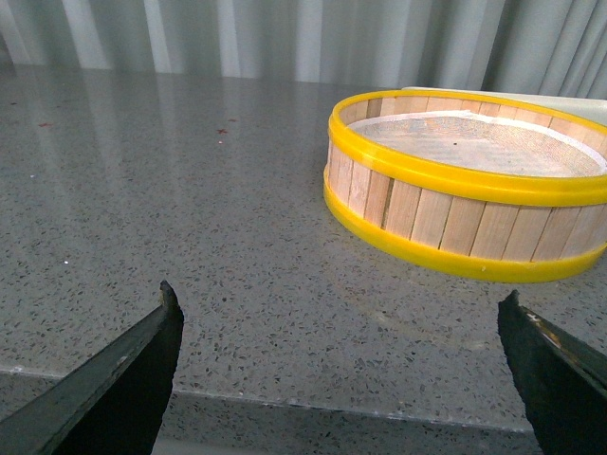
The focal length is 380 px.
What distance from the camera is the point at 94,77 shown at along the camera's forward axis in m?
0.738

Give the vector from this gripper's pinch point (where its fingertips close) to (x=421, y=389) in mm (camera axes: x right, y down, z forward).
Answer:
(43, 47, 62)

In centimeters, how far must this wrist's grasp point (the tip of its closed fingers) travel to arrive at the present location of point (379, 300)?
11.5

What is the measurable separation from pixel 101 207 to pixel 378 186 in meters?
0.208

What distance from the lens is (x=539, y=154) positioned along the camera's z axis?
1.126 feet

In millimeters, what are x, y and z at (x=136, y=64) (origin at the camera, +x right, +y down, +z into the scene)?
(-347, -350, 781)

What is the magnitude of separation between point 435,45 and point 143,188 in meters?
0.646

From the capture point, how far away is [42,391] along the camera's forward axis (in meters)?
0.166

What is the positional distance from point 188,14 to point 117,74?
195 millimetres

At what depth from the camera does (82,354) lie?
0.562 feet

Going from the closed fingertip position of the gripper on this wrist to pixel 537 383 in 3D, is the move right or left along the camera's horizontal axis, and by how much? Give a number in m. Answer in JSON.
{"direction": "right", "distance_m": 0.044}

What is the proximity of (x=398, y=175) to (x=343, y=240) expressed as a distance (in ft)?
0.206

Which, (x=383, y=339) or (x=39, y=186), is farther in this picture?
(x=39, y=186)

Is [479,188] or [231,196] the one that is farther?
[231,196]

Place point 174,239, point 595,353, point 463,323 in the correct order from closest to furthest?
point 595,353
point 463,323
point 174,239

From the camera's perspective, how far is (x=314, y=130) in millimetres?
479

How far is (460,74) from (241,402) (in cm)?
74.1

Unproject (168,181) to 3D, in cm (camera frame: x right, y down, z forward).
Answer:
(-11.9, -4.5, 33.3)

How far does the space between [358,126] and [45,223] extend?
0.869 ft

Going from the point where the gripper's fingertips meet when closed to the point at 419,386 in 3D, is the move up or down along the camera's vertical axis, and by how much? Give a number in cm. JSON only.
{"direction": "down", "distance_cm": 4.6}

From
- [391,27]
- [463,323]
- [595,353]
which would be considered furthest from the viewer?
[391,27]

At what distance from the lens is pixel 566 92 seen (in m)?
0.706

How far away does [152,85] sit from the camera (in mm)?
694

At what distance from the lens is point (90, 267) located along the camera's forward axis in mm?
224

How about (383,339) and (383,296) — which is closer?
(383,339)

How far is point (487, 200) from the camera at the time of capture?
0.204m

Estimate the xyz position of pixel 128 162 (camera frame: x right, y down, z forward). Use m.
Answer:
(-0.169, -0.068, 0.365)
